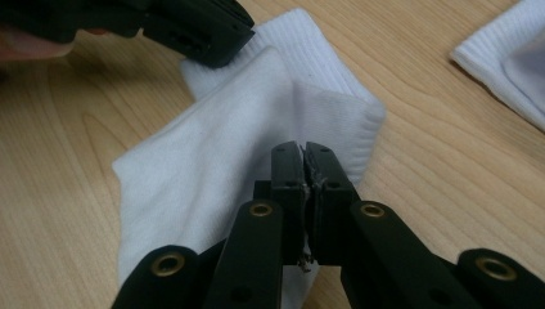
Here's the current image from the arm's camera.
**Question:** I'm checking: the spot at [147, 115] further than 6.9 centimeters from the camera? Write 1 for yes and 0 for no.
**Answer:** 1

